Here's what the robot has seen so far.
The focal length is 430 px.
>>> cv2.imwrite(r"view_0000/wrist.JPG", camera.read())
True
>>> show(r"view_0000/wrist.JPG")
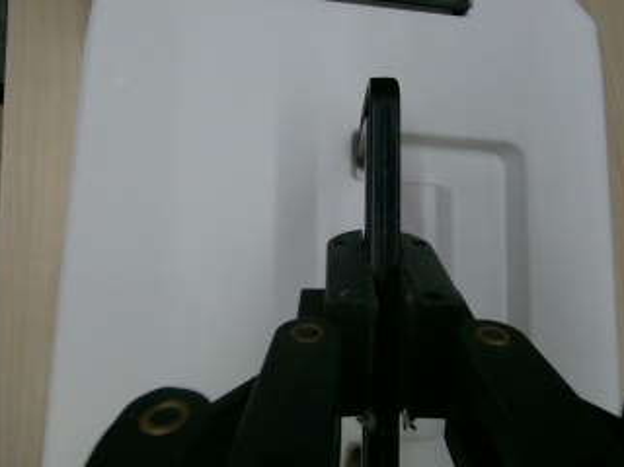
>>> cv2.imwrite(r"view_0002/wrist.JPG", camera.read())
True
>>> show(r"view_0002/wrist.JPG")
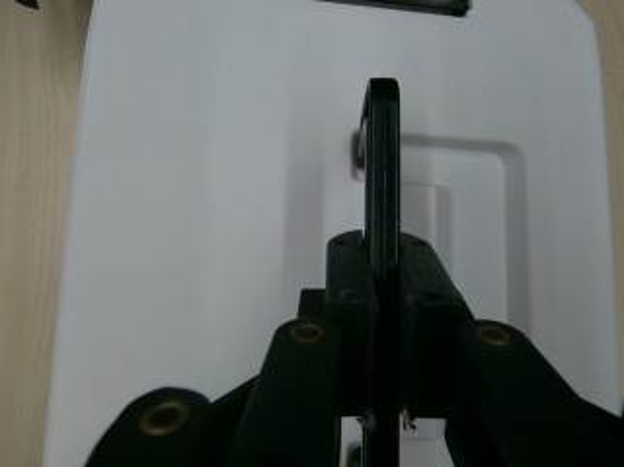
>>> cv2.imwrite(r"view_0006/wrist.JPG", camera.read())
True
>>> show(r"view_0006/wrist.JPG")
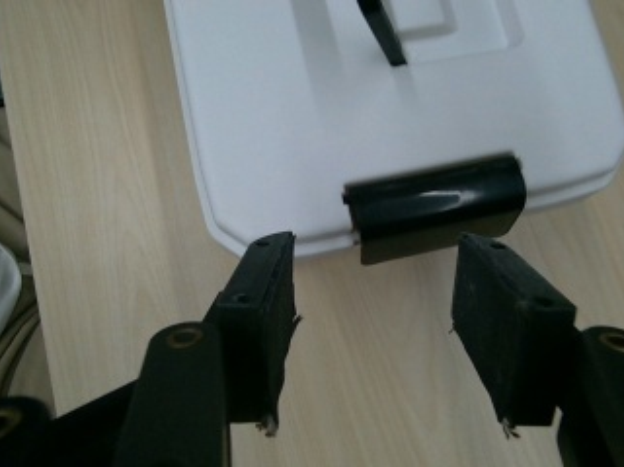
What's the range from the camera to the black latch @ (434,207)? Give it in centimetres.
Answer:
16.1 centimetres
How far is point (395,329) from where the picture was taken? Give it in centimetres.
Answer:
29.7 centimetres
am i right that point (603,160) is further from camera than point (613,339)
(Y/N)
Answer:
Y
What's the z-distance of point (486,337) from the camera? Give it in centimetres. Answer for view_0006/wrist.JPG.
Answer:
8.3 centimetres
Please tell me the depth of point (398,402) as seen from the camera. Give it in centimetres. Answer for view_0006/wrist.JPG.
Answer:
29.0 centimetres
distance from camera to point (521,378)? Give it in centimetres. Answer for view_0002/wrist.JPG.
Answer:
6.0 centimetres
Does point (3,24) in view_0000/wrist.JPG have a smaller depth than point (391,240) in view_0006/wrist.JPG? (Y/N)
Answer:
N
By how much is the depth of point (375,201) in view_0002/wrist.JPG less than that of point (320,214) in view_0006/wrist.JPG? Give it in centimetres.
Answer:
6.8 centimetres
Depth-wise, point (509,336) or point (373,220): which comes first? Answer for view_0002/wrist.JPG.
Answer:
point (509,336)
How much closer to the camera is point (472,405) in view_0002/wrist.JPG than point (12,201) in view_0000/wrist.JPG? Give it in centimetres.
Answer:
24.4 centimetres
